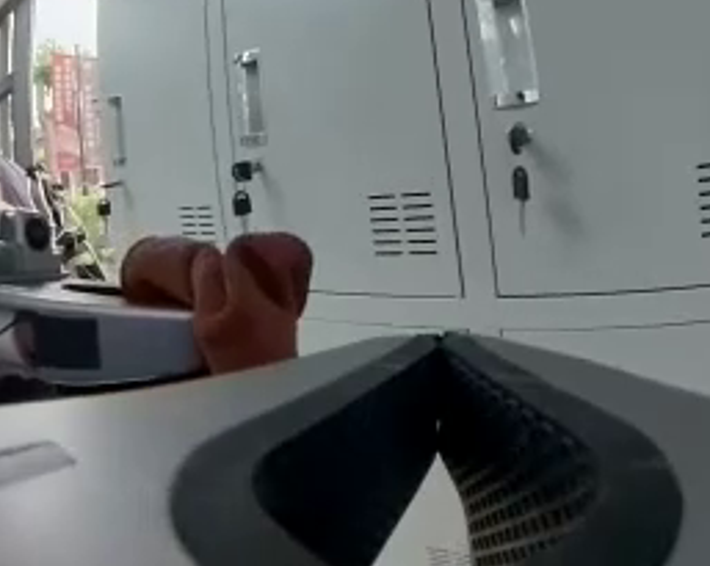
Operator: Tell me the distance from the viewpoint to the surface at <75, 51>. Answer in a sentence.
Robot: Looking through the camera, the surface at <75, 51> is about 204.2 centimetres away.
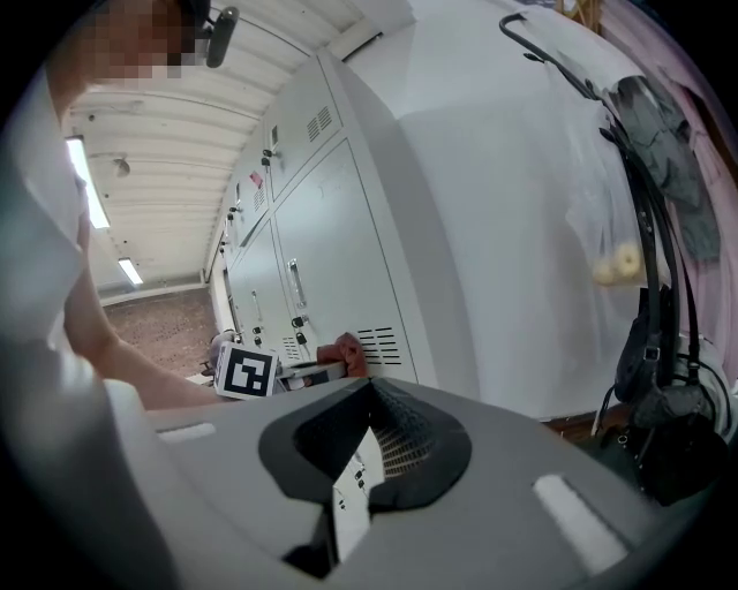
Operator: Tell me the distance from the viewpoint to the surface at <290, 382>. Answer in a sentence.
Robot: Looking through the camera, the surface at <290, 382> is about 20.5 centimetres away.
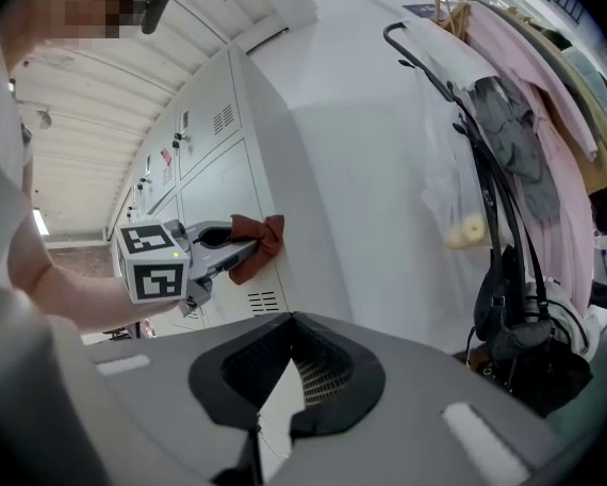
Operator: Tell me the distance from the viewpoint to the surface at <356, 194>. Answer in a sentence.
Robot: Looking through the camera, the surface at <356, 194> is about 61.7 centimetres away.
